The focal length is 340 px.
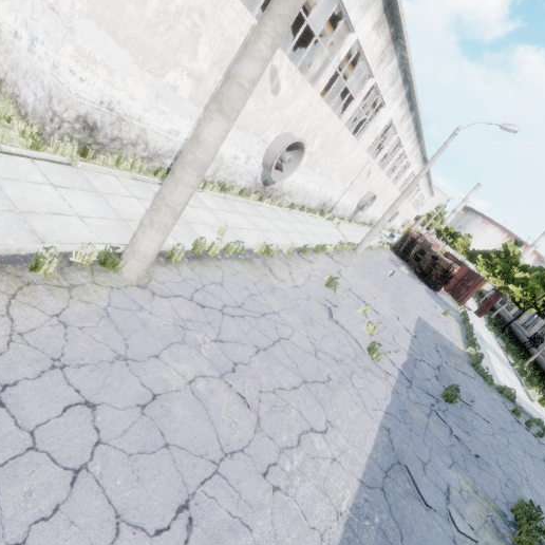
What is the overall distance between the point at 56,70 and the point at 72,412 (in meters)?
7.73

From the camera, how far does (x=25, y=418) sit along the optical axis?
3348mm

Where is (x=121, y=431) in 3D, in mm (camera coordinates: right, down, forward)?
(-1605, 1685, 3790)

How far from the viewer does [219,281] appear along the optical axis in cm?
764

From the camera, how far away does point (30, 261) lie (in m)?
4.86

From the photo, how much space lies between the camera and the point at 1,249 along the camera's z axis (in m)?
4.56

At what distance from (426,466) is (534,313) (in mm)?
45952

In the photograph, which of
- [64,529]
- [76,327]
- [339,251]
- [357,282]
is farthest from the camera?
[339,251]

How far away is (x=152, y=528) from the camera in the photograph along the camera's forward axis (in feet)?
10.8

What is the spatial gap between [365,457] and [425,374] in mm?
5921

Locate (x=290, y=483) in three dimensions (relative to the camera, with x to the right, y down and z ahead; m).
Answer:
(0.25, 2.70, 4.56)

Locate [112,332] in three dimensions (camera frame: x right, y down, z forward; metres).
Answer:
(-2.18, 0.80, 4.75)

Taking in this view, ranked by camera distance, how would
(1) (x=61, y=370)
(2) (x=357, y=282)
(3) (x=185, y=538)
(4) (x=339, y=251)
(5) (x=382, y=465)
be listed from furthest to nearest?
(4) (x=339, y=251) > (2) (x=357, y=282) > (5) (x=382, y=465) > (1) (x=61, y=370) > (3) (x=185, y=538)

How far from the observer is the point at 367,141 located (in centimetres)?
2154

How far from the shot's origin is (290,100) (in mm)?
12942

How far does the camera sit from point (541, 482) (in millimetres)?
9490

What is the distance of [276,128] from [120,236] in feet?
30.0

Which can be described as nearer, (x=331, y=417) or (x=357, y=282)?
(x=331, y=417)

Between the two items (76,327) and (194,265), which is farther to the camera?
(194,265)

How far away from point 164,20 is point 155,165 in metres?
3.99

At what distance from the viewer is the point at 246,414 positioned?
5.03m

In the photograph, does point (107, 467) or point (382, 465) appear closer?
point (107, 467)

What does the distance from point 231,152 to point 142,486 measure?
11.3 meters
